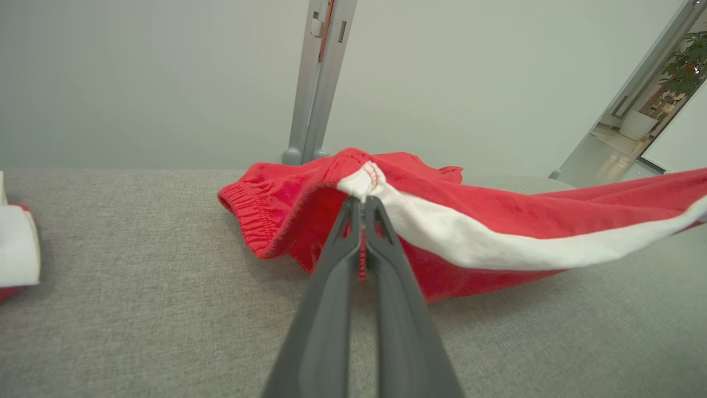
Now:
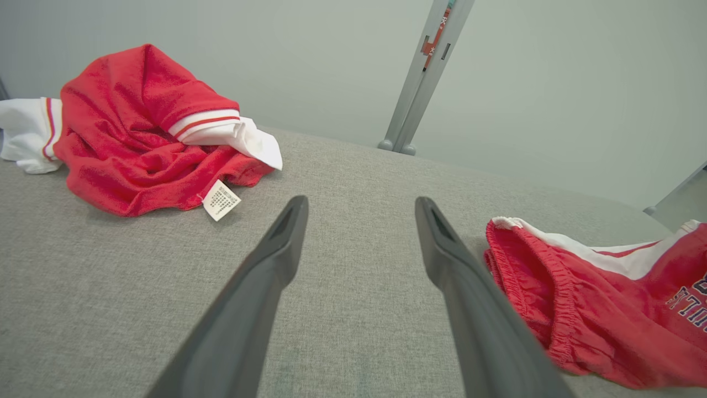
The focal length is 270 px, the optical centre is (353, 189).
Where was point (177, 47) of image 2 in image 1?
out of view
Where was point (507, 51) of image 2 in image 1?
[411, 28]
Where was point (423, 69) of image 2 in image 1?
[318, 57]
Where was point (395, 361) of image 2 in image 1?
out of view
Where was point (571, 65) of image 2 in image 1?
[476, 41]
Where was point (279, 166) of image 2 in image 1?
[33, 278]
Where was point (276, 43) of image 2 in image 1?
[99, 34]
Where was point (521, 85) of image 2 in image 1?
[430, 67]
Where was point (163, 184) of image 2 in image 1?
out of view
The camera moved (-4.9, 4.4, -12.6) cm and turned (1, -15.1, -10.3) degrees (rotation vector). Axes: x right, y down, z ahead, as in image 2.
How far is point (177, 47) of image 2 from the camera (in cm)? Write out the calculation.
Same point in image 1: out of view, so can't triangulate
Estimated depth ≈ 57.8 cm
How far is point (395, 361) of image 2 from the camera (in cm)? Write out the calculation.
Same point in image 1: out of view, so can't triangulate
Estimated depth ≈ 18.3 cm
